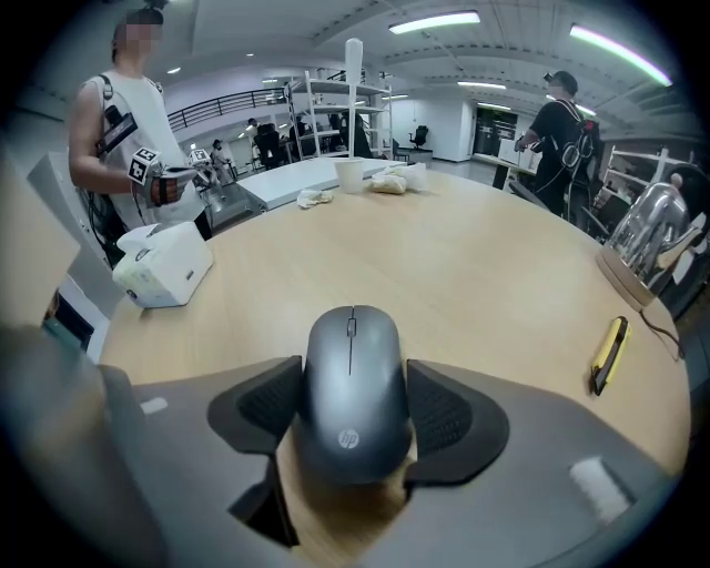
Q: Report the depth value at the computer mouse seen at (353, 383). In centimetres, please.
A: The computer mouse seen at (353, 383) sits about 8.0cm away.
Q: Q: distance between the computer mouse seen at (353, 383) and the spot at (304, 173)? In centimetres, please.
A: About 73.7cm.
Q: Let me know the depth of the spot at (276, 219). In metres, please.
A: Maybe 0.302m.
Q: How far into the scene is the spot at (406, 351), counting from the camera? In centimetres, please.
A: The depth is 11.2cm.
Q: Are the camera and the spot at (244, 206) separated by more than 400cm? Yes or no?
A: No
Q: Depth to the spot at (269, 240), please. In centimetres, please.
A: Its depth is about 24.4cm.
